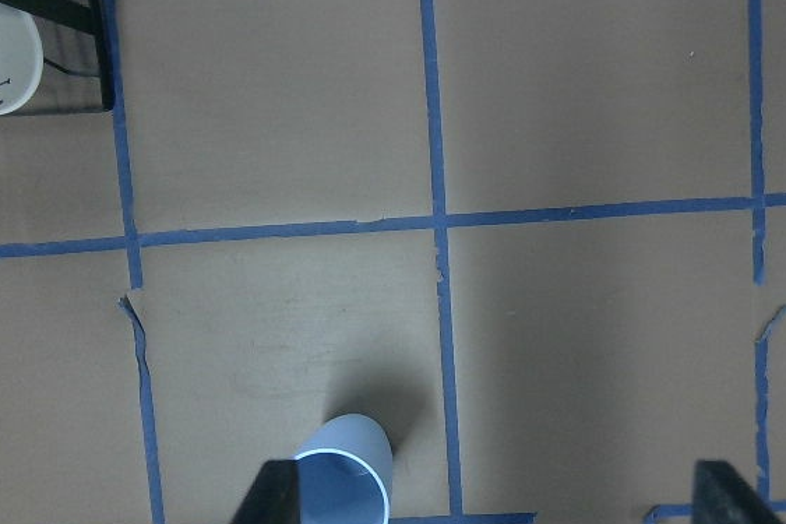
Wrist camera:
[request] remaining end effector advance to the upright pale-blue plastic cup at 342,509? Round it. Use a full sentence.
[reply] Projected onto the approach axis, the distance from the fingertips to the upright pale-blue plastic cup at 342,509 comes to 30 centimeters.
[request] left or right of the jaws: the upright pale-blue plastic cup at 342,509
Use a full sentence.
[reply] The side of the gripper that the upright pale-blue plastic cup at 342,509 is on is the left.
